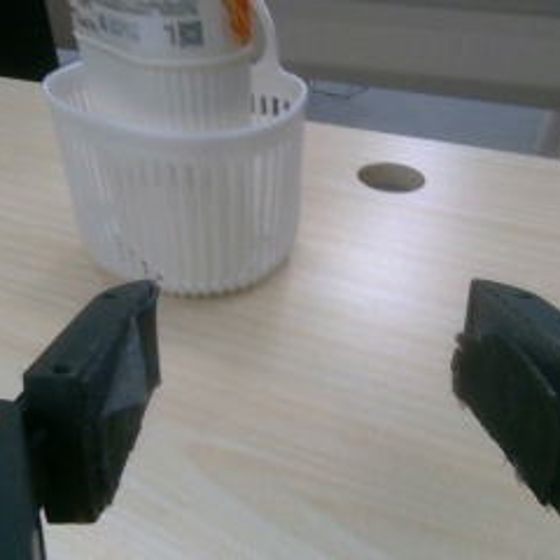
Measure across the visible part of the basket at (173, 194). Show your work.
Physical size ≈ 12.0 cm
Edges: (73, 201), (301, 134)
Size in the image = √((301 − 73)² + (201 − 134)²) = 238 px
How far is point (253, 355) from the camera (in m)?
0.238
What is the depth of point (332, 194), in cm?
35.5
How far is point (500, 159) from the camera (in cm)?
40.2
